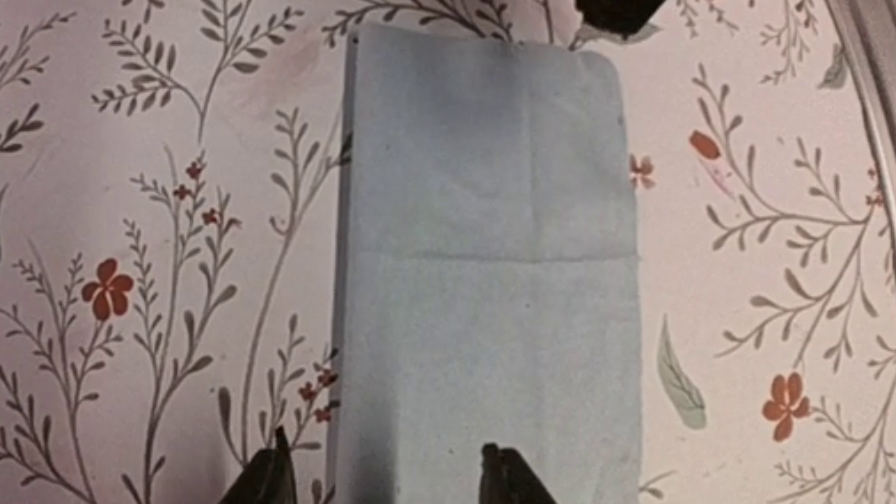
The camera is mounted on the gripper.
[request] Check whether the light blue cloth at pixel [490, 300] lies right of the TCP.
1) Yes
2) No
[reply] 1) Yes
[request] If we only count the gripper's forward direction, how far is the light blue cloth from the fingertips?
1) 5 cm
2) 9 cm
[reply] 1) 5 cm
